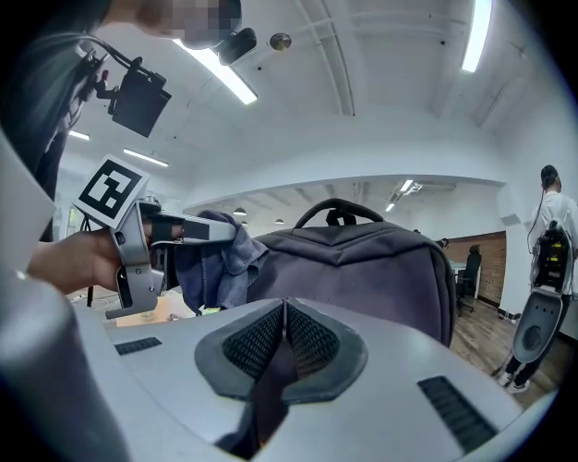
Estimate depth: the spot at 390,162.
I'd estimate 1721 millimeters.
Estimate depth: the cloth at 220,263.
I'd estimate 190 millimeters.
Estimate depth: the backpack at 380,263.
I'd estimate 153 millimeters.
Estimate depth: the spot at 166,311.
I'd estimate 457 millimeters.
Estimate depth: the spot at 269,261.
I'd estimate 211 millimeters.
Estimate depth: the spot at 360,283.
I'd estimate 152 millimeters.
